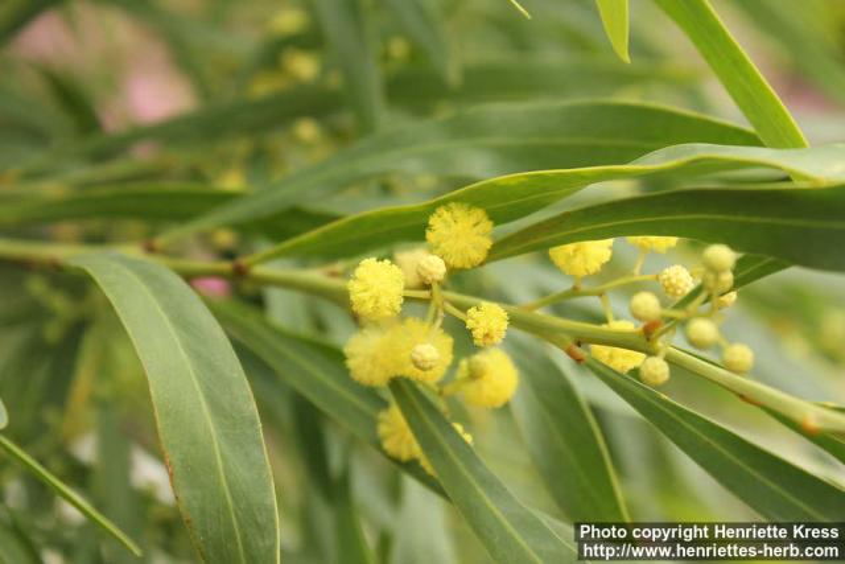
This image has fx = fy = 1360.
Operator: how far apart the long slender leaf at x=489, y=149 and the fluffy yellow flower ball at x=460, y=234
(Unit: inches) Just the number.
Robot: 1.7
Operator: For this photo, is the long slender leaf at x=489, y=149 or the spot at pixel x=339, y=456 closer to the camera?
Robot: long slender leaf at x=489, y=149
Operator: How far back from the lens is the fluffy yellow flower ball at x=460, y=234, in inches? Just the number.
Robot: 7.6
Operator: What's the camera's distance to the spot at pixel x=185, y=458, in inches? Just the number.
Robot: 7.3
